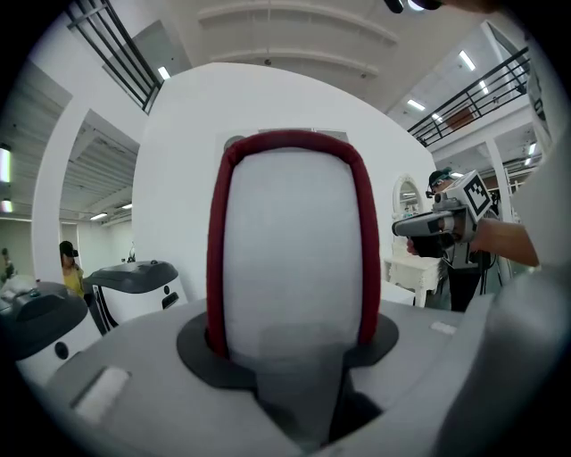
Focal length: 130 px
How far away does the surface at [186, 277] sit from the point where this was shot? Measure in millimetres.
904

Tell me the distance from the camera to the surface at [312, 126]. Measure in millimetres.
880

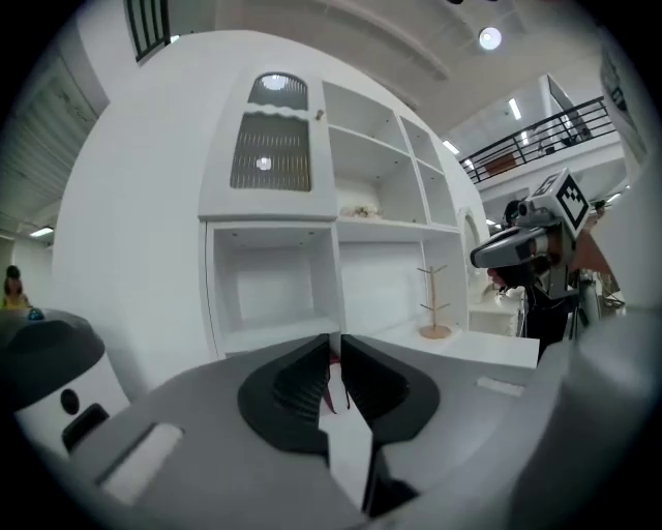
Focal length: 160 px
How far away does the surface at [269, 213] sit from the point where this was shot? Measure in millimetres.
285

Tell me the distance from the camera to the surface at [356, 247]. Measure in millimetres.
667

